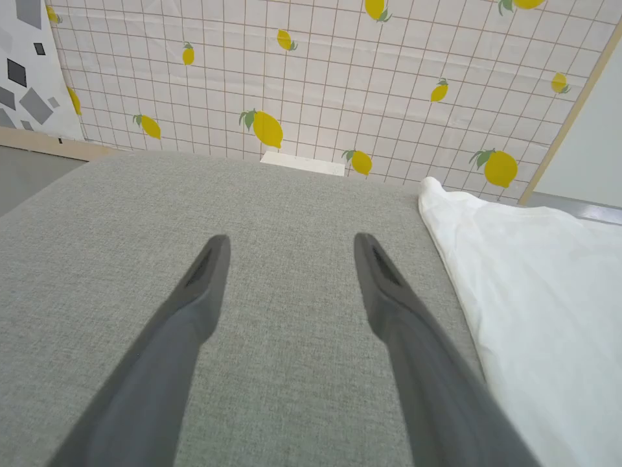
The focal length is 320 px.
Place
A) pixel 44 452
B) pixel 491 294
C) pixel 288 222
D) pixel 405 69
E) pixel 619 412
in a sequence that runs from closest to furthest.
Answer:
pixel 44 452 < pixel 619 412 < pixel 491 294 < pixel 288 222 < pixel 405 69

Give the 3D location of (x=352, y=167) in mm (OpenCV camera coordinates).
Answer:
(109, -180, 866)

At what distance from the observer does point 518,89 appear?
2.326 ft

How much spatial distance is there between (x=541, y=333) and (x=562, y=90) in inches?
29.04

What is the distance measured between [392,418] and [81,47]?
103.2 cm

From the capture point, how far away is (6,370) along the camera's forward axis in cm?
13.7

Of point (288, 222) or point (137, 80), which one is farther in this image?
point (137, 80)

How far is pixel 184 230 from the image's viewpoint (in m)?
0.238

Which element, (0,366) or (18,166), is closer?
(0,366)

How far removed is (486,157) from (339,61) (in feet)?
1.398

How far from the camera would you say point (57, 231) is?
0.219 m

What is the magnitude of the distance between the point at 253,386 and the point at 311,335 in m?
0.042

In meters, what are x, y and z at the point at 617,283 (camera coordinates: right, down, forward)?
(0.229, 0.038, 0.251)

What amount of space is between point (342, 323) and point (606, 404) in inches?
5.41

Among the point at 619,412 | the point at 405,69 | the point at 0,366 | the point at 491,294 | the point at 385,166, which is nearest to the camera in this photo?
the point at 0,366

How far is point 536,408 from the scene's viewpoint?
0.162m

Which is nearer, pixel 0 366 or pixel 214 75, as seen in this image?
pixel 0 366

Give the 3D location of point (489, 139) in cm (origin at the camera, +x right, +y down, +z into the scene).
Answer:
(42.1, -22.4, 78.1)

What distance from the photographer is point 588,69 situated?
2.196ft

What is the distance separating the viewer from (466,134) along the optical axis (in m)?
0.782

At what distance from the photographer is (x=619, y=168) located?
0.966 meters

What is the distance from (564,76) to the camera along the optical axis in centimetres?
68.3

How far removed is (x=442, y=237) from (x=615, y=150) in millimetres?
1036
